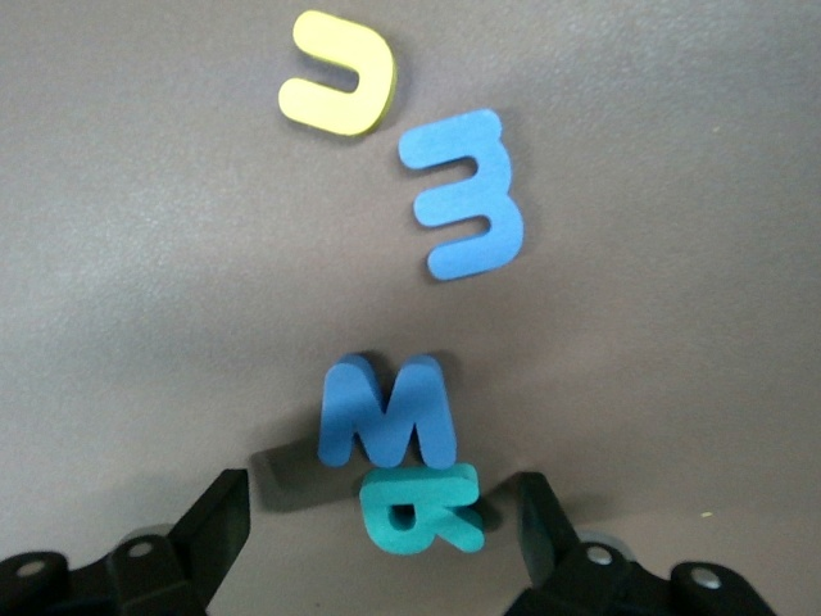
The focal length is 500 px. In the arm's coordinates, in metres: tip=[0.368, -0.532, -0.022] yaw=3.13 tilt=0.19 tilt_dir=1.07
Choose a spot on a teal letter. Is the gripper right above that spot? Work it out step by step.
Teal letter: pixel (422, 508)
Spot straight below the gripper: (383, 501)
Offset right in the picture ≈ 0.015 m
Offset up in the picture ≈ 0.012 m
Picture right, in the arm's axes = (cos(yaw), sin(yaw)) = (cos(3.13), sin(3.13)) = (-1.000, 0.012)
Picture up, in the arm's axes = (-sin(yaw), cos(yaw)) = (-0.012, -1.000)
Move = offset right × picture right + offset up × picture up = 0.015 × (-1.000, 0.012) + 0.012 × (-0.012, -1.000) = (-0.015, -0.012) m
Target = tip + move = (0.368, -0.532) + (-0.015, -0.012) = (0.353, -0.544) m
Distance to move = √((-0.015)² + (-0.012)²) = 0.019 m
Lined up (within 0.02 m)? 0.019 < 0.02, so yes
